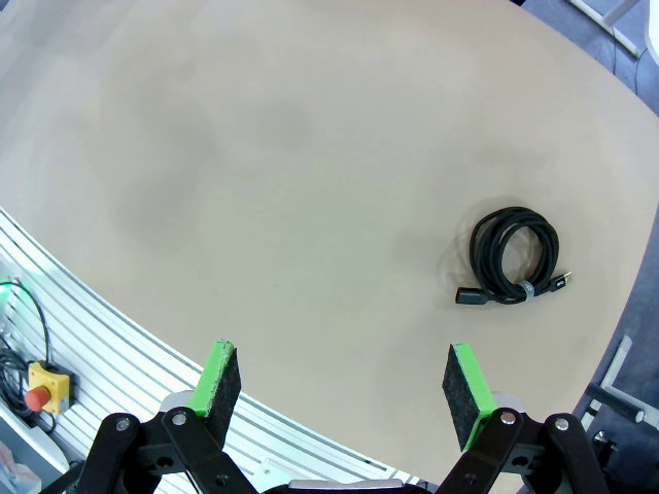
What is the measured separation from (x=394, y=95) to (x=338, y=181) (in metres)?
0.119

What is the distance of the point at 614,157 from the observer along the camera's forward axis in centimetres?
37.5

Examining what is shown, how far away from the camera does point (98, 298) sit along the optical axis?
0.534 m

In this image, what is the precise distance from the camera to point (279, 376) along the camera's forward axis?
38.5 cm

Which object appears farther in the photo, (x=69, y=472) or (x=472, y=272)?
(x=69, y=472)

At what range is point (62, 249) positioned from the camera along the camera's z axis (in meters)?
0.395

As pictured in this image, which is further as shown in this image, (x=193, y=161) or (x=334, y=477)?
(x=334, y=477)

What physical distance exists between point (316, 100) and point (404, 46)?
12.6cm

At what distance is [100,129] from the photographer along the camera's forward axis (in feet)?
1.295

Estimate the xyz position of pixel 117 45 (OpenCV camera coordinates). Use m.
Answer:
(-0.293, -0.289, 0.396)

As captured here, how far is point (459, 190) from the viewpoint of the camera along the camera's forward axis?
0.381m

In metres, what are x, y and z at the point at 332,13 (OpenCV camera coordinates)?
(0.002, -0.294, 0.387)

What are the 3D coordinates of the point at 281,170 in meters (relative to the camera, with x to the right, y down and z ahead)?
(-0.052, -0.090, 0.387)

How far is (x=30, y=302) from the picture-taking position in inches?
21.43

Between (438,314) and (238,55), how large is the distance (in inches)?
14.75

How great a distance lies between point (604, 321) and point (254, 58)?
1.759ft

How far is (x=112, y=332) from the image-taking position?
53.6 centimetres

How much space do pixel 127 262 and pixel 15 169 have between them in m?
0.269

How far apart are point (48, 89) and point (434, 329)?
2.042ft

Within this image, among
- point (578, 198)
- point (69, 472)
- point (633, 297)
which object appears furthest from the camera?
point (633, 297)

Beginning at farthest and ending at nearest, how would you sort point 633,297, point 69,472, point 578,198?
point 633,297 → point 69,472 → point 578,198

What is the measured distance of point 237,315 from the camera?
38.6 centimetres

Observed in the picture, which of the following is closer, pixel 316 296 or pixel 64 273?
pixel 316 296
